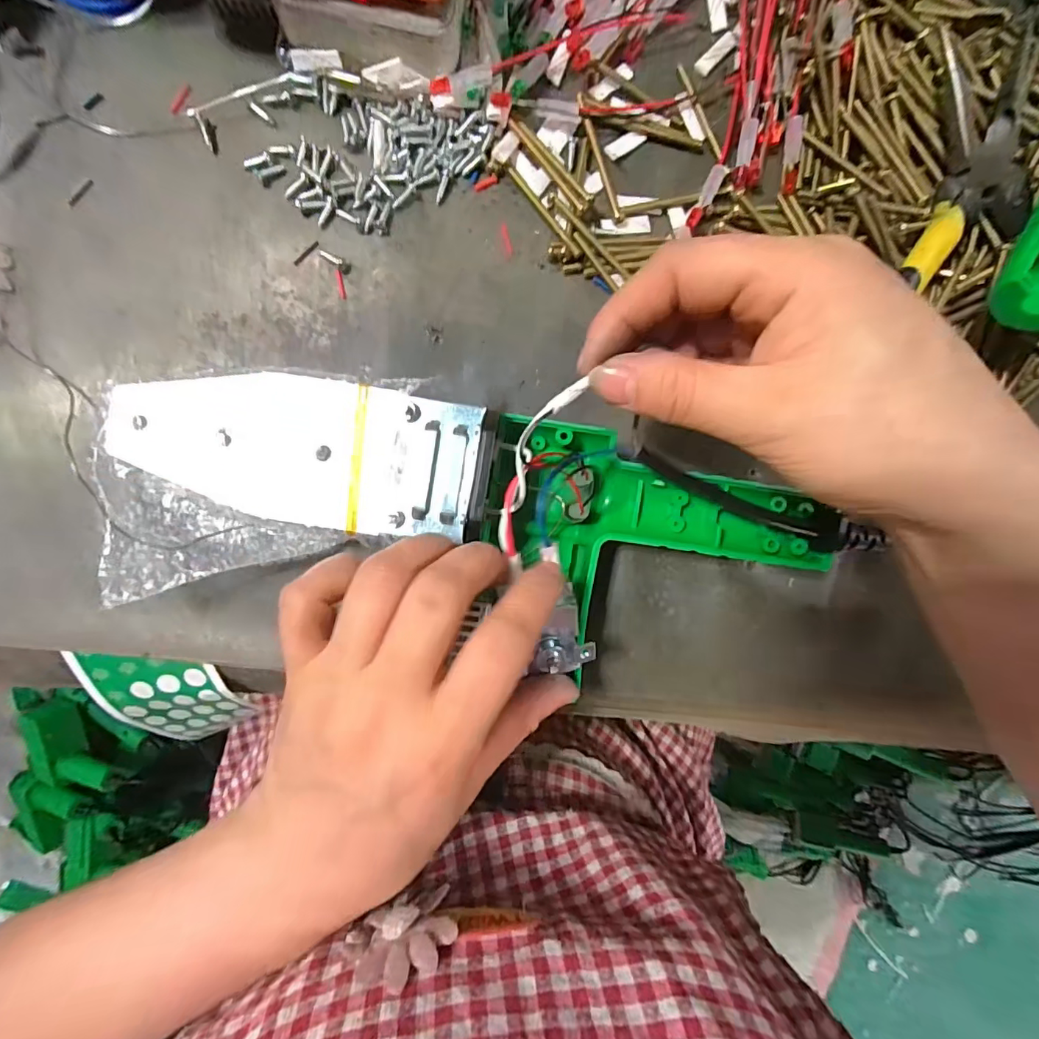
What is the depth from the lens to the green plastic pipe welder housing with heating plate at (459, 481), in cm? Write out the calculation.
Edges: (105, 412), (837, 559)
Physical size across the view: about 30.8 cm
Size in the image = sqrt((837 - 105)^2 + (559 - 412)^2) = 747 px
Focal length: about 490 px
Depth = focal length * physical size / size in the image = 490 * 30.8 / 747 = 20.2 cm
